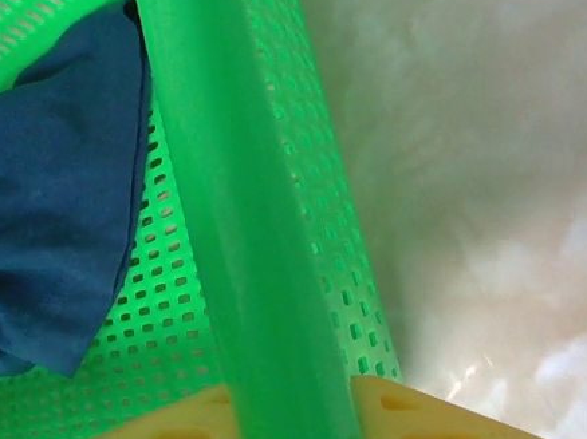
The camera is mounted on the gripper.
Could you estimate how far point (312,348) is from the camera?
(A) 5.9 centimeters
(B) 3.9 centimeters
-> (A)
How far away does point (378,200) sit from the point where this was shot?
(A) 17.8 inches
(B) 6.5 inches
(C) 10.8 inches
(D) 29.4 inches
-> (B)
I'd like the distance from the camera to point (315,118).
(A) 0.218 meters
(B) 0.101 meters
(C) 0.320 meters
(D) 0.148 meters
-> (D)
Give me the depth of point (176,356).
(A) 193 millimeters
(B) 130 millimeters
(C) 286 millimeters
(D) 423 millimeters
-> (A)
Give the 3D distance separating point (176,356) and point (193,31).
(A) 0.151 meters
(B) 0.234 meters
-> (A)
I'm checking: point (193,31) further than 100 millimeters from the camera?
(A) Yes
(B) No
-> (B)
